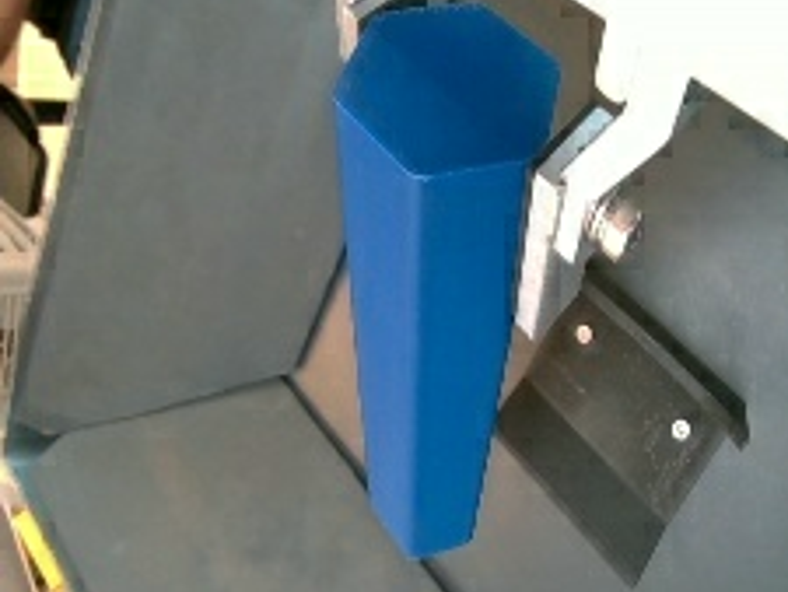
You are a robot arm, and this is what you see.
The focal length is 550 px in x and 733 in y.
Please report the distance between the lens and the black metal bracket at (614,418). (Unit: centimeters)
I'd estimate 36.7 cm.
